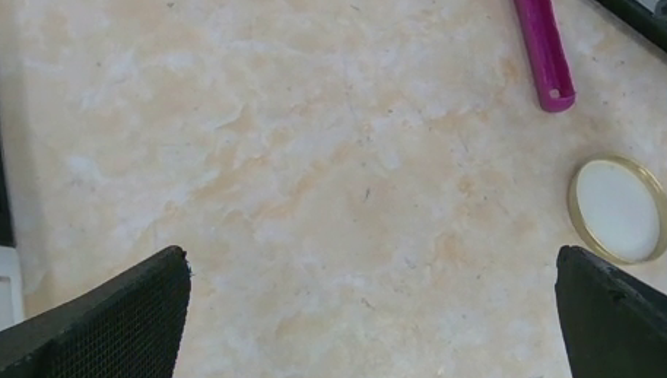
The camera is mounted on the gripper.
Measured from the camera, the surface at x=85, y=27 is 39.2 cm away.
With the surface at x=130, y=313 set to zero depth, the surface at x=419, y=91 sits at 33.1 cm.
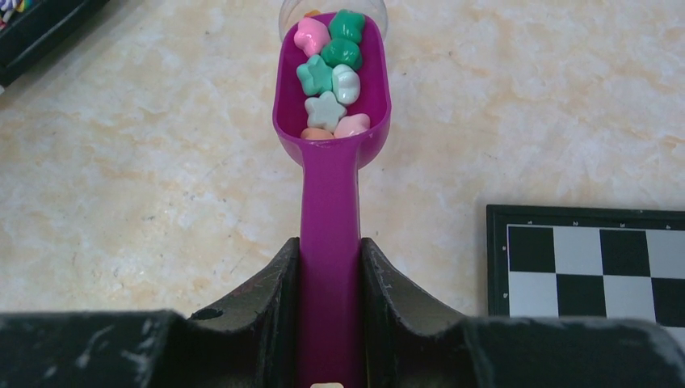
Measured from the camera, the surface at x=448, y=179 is 29.9 cm away.
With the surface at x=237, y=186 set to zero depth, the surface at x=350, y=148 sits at -15.5 cm.
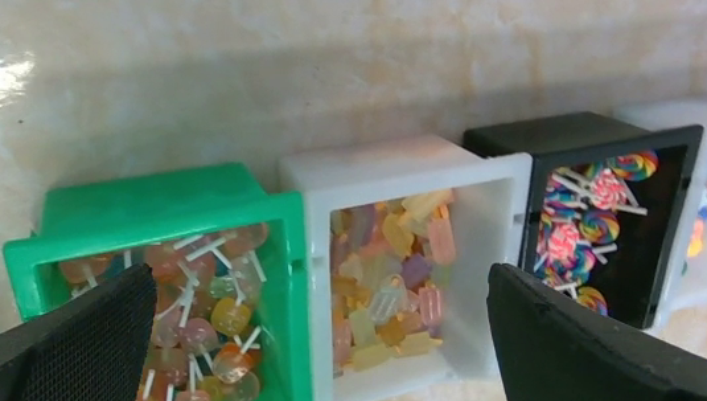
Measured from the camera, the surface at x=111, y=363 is 11.3 cm away.
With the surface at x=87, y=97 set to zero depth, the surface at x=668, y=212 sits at 8.8 cm.
